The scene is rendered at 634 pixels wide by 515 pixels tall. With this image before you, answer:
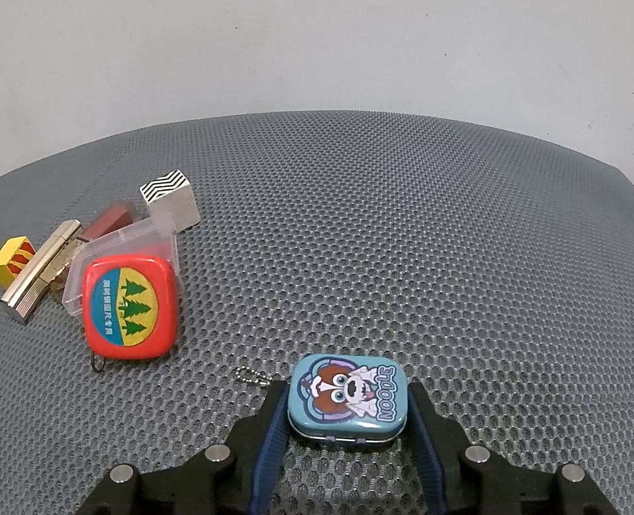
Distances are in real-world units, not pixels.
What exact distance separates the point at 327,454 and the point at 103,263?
13.5 centimetres

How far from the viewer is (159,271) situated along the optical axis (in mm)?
145

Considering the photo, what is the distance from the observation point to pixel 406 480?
0.103 m

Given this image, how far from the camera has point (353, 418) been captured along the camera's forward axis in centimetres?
9.9

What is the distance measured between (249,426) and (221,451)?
1.7 centimetres

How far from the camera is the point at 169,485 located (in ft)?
0.206

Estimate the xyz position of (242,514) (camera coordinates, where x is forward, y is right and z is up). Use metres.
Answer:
(0.056, -0.018, -0.056)

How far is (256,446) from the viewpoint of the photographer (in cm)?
7.9

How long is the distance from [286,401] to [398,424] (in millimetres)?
39

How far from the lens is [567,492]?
45 mm

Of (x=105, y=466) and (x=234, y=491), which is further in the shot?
(x=105, y=466)

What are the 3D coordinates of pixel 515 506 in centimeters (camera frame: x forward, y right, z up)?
(4.5, 4.1, -5.1)

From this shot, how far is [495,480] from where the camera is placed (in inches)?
2.17

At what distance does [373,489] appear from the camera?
102 mm

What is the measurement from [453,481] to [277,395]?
6.5cm

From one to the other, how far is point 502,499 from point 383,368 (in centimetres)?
6.6

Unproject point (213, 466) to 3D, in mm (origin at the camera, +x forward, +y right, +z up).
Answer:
(67, -27, -50)

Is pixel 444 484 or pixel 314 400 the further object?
pixel 314 400

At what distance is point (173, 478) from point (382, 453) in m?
0.082

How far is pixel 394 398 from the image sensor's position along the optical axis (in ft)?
0.340
